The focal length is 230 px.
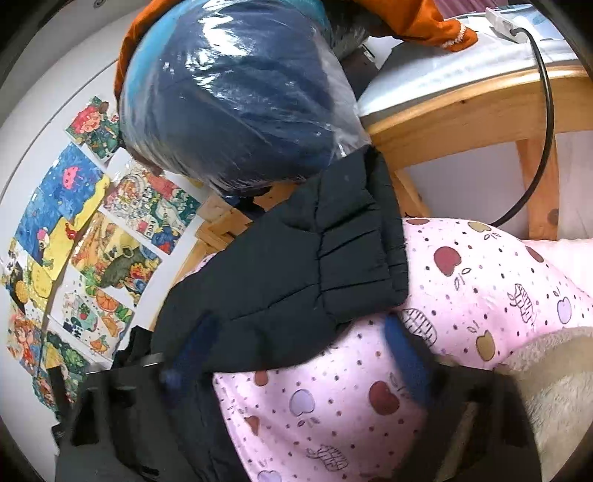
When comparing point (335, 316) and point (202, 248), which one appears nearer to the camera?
point (335, 316)

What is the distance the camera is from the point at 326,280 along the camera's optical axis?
0.353 ft

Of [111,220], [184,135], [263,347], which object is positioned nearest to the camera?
[263,347]

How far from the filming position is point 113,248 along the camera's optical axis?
2.221 ft

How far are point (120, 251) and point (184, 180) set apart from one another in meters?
0.398

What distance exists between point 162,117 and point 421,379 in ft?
0.927

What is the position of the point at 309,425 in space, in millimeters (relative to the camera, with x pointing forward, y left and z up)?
(94, -6, -92)

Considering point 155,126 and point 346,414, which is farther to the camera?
point 155,126

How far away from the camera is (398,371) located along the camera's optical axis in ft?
0.286

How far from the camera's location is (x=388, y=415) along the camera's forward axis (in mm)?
78

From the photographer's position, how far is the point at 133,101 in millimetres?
192

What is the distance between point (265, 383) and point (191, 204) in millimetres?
887

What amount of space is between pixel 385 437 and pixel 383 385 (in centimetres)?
2.8

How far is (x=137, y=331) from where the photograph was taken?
0.449 metres

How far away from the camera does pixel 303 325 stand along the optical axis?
0.368ft

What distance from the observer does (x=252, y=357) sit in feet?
0.413

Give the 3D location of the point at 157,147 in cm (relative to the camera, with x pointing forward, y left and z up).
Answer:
(22.4, 17.5, 12.7)
